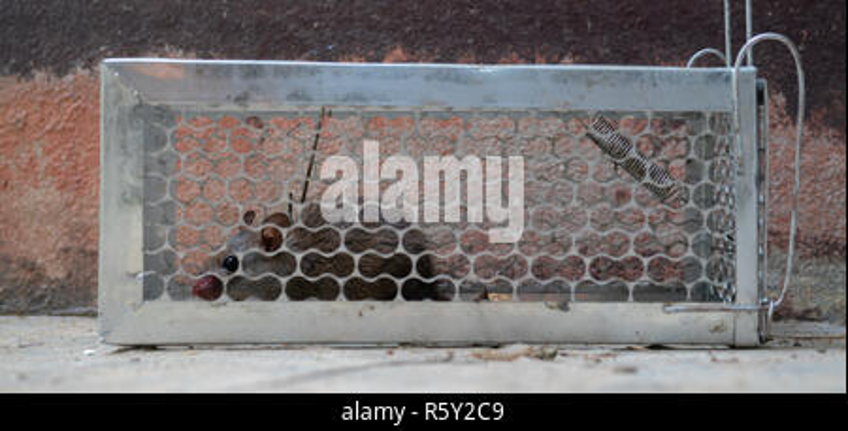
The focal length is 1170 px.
the metal spring @ (634, 160) aperture needed: 0.9 centimeters
the curved wire handle @ (798, 142) measured width: 2.5 centimeters
length (the galvanized metal frame @ (409, 93)): 25.5 centimeters
true length of the horizontal metal bar @ (421, 87): 25.3 centimeters
the metal spring @ (634, 160) / the curved wire handle @ (798, 142) larger: the curved wire handle
the curved wire handle @ (798, 142) → the horizontal metal bar @ (421, 87) length: 14.8 centimeters
